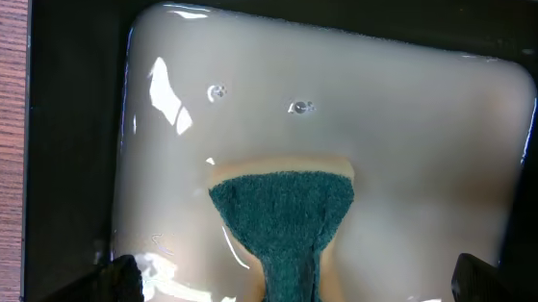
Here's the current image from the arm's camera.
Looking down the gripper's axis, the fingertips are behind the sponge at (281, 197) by 20 millimeters.
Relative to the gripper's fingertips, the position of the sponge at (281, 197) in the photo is higher.
